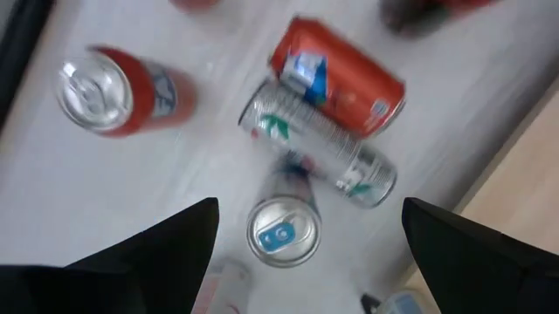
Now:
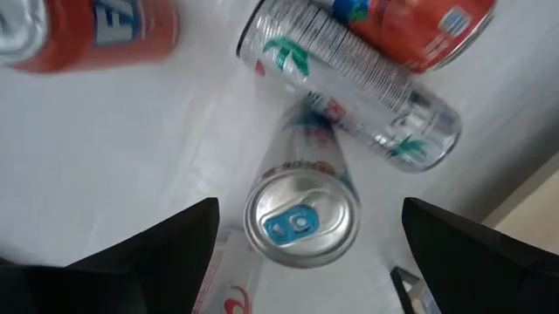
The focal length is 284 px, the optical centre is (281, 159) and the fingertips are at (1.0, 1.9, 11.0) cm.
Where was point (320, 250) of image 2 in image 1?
[296, 255]
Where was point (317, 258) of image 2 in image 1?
[294, 261]
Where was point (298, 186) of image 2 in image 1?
[281, 210]
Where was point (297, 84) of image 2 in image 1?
[280, 144]
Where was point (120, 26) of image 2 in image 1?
[165, 106]
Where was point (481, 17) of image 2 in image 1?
[396, 104]
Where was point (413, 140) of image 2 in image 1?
[363, 184]
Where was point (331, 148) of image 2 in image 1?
[305, 188]
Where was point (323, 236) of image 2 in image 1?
[298, 244]
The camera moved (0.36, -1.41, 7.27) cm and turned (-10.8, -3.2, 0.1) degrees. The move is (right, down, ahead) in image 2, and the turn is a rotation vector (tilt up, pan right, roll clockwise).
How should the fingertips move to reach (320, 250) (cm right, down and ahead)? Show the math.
In image 1: (296, 255)
Lens distortion: small
Without the rotation = (296, 255) rotated by (10.8, 3.2, -0.1) degrees = (311, 199)
Disparity in y = 199 − 250 = -51 px
Pixels from centre = 199 − 159 = 40 px
Depth = (focal length × move down − pixels from centre × move ahead) / disparity = (284 × (-1.41) − 40 × 7.27) / (-51) = (-400.44 − 290.8) / (-51) = -691.24 / (-51) = 13.6 cm
Right of the camera = (x − centre x) × depth / focal length = (320 − 281) × 13.6 / 284 = 1.9 cm
Down from the camera = (y − centre y) × depth / focal length = (250 − 159) × 13.6 / 284 = 4.4 cm
Offset = (right, down, depth) − fingertips = (1.9, 4.4, 13.6) − (1.0, 1.9, 11.0) = (0.9, 2.5, 2.6) cm
If I closed now, would that point be between the fingertips? no
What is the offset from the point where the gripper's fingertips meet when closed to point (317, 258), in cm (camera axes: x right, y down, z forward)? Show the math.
In image 1: (294, 261)
Lens distortion: small
Without the rotation = (294, 261) rotated by (10.8, 3.2, -0.1) degrees = (309, 204)
Disparity in y = 204 − 258 = -54 px
Pixels from centre = 204 − 159 = 45 px
Depth = (focal length × move down − pixels from centre × move ahead) / disparity = (284 × (-1.41) − 45 × 7.27) / (-54) = (-400.44 − 327.15) / (-54) = -727.59 / (-54) = 13.5 cm
Right of the camera = (x − centre x) × depth / focal length = (317 − 281) × 13.5 / 284 = 1.7 cm
Down from the camera = (y − centre y) × depth / focal length = (258 − 159) × 13.5 / 284 = 4.7 cm
Offset = (right, down, depth) − fingertips = (1.7, 4.7, 13.5) − (1.0, 1.9, 11.0) = (0.7, 2.8, 2.5) cm
If I closed now, would that point be between the fingertips? no
